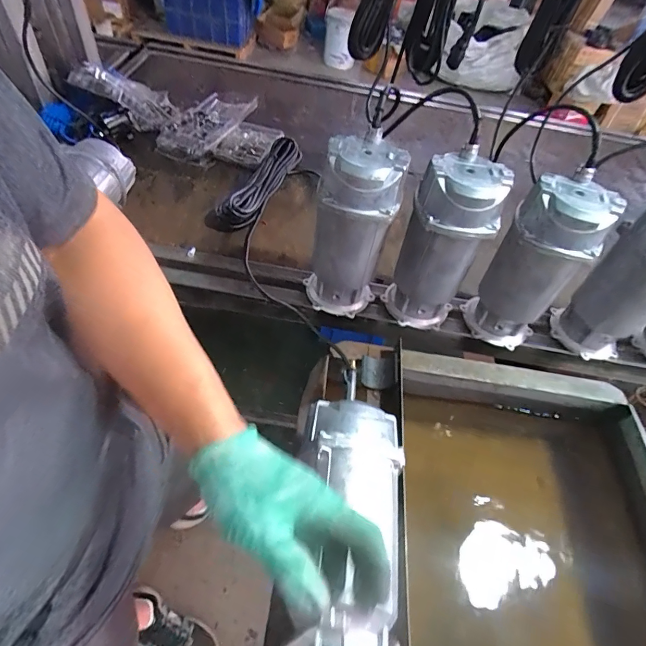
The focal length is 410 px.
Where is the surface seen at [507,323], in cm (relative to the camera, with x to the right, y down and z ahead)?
(34.1, 0.0, 74.8)

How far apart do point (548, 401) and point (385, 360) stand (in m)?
0.33

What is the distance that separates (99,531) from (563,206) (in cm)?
68.2

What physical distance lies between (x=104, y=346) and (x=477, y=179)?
1.732 feet

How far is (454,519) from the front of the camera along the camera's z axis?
0.72m

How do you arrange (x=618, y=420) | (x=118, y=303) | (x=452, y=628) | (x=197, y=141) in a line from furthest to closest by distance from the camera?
(x=197, y=141) > (x=618, y=420) > (x=452, y=628) > (x=118, y=303)

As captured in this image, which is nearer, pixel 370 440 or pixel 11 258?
pixel 11 258

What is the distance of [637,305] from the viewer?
2.166 ft

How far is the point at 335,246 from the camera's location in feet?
2.20

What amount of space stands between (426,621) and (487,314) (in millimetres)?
526

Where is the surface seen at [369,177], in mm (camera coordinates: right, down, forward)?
(64, -202, 564)

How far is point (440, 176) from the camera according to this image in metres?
0.58

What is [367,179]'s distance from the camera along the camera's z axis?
56.4 cm

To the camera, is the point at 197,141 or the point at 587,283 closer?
the point at 587,283

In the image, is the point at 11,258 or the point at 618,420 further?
the point at 618,420

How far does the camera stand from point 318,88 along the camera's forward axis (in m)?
1.47

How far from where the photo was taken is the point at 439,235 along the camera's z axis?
0.61 m

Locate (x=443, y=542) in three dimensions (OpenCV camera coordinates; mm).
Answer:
(210, 384, 709)

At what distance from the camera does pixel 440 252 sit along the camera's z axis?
0.64 metres

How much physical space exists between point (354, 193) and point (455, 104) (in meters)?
1.12

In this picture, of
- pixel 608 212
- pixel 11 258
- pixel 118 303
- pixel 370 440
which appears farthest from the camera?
pixel 608 212

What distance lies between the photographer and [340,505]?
0.29 m

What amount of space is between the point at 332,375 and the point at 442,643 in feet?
1.53
